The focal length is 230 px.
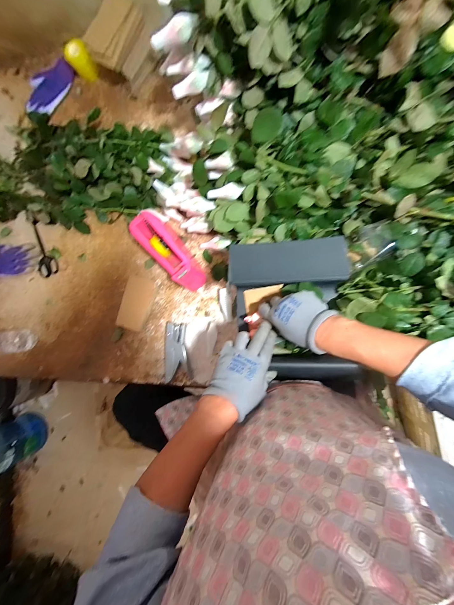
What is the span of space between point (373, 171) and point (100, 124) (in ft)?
2.432

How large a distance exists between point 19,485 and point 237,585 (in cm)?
189.5

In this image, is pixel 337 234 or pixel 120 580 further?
pixel 337 234

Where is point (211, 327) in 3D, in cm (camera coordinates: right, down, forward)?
(-3.8, 6.5, 57.7)

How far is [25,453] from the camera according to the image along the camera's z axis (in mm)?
1281

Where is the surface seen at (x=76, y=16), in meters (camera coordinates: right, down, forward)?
(-0.414, -0.788, 0.643)

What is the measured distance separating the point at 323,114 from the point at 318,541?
2.006 feet

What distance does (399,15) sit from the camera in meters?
0.350

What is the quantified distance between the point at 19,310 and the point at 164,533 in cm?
73.1

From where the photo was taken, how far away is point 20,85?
2.510 feet

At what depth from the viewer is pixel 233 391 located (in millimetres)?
348

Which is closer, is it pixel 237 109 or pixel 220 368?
pixel 220 368

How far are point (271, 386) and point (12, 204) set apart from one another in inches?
35.66

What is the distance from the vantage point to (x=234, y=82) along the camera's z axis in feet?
1.454

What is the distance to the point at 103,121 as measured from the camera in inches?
26.81

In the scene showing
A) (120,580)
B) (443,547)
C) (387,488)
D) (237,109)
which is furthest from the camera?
(237,109)

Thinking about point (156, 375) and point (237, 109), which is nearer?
point (237, 109)

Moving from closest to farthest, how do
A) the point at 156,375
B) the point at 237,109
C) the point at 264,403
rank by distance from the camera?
1. the point at 264,403
2. the point at 237,109
3. the point at 156,375

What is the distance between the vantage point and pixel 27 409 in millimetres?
1430

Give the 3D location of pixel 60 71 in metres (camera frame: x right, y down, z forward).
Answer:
(-0.489, -0.680, 0.686)

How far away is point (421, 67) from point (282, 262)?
0.411 meters

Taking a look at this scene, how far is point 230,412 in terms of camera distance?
33.4 cm

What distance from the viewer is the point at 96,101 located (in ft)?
2.248
